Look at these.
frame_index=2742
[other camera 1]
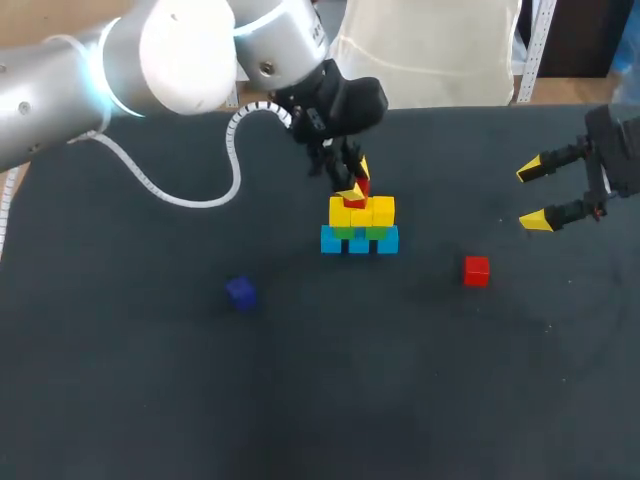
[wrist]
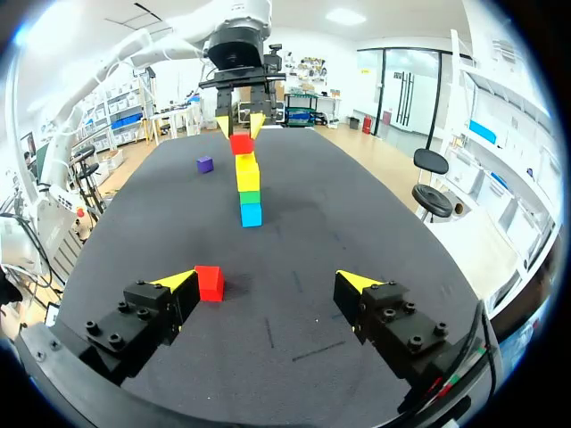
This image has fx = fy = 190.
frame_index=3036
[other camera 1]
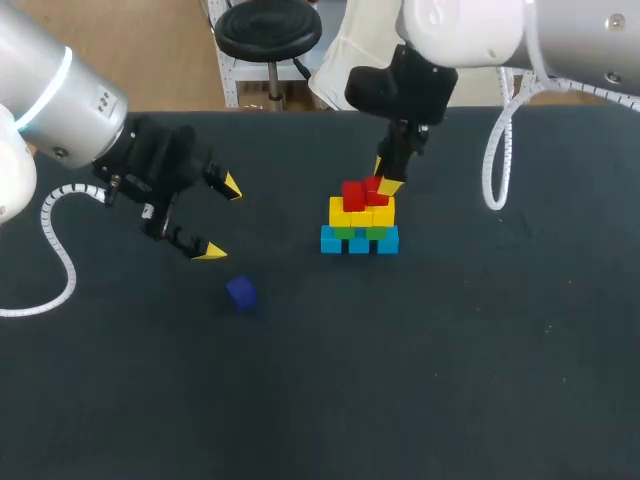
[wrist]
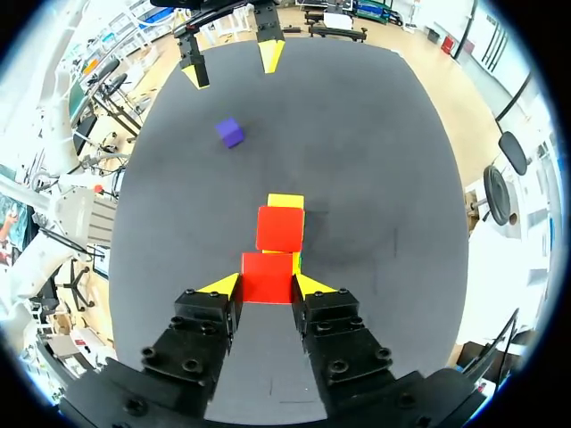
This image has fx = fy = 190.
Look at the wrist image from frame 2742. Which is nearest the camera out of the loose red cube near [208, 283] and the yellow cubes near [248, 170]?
the loose red cube
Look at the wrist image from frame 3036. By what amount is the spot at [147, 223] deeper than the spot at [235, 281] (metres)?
~0.18 m
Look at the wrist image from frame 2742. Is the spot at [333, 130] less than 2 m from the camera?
no
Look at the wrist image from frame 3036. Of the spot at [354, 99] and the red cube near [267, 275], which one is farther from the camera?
the spot at [354, 99]
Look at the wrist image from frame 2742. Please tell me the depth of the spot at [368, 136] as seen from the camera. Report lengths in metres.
~3.83 m
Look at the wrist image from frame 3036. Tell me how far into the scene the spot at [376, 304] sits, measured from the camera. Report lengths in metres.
~0.20 m
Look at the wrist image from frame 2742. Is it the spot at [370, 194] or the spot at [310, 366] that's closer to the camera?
the spot at [310, 366]
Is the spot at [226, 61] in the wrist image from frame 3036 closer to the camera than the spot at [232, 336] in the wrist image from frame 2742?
no
